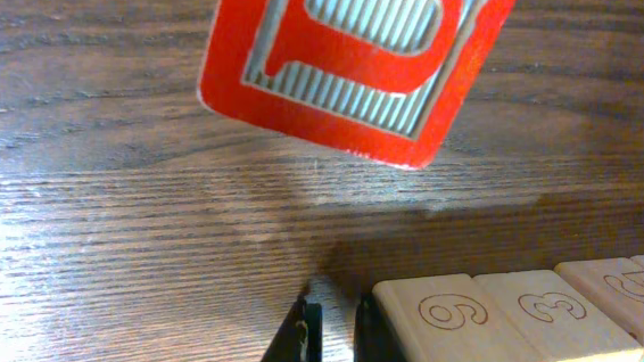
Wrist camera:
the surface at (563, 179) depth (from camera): 10 centimeters
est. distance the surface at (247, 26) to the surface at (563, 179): 10 centimeters
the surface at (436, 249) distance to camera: 10 centimeters
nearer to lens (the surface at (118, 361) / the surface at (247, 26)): the surface at (247, 26)
